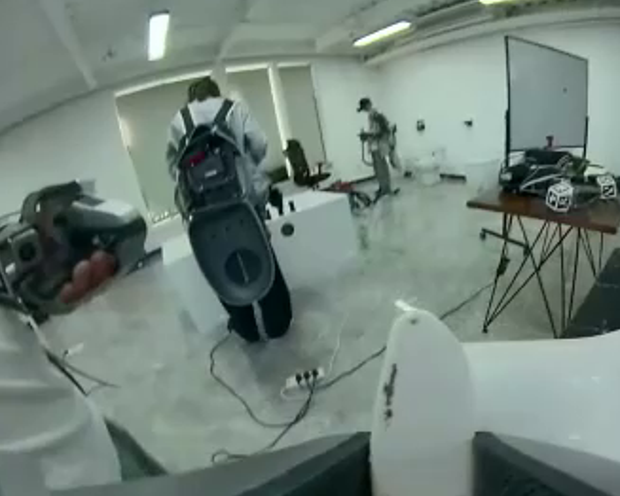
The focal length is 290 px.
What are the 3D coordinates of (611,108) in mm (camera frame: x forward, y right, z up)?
(2290, 3659, 2126)

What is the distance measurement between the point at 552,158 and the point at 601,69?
3.35 metres

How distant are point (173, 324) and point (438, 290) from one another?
7.654ft

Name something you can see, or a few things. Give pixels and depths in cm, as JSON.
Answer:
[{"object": "white soap dish", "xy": [421, 451], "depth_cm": 8.1}]

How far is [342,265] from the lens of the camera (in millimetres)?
2711

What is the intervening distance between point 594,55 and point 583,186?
380.3 cm

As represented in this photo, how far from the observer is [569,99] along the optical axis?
188.3 cm

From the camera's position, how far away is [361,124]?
5608 mm

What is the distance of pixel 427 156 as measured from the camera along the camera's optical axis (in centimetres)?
516.3

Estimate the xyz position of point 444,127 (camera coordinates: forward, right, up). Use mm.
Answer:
(4702, 2262, 2275)

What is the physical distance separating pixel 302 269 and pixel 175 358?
4.080ft

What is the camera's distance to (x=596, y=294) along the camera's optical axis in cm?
23.0

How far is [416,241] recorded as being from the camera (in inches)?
110.53

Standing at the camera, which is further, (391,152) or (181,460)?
(391,152)

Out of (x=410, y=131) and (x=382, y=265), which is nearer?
(x=382, y=265)

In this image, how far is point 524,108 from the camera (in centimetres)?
183.1

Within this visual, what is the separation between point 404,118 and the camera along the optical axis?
209.83 inches

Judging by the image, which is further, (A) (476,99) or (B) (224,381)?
(A) (476,99)
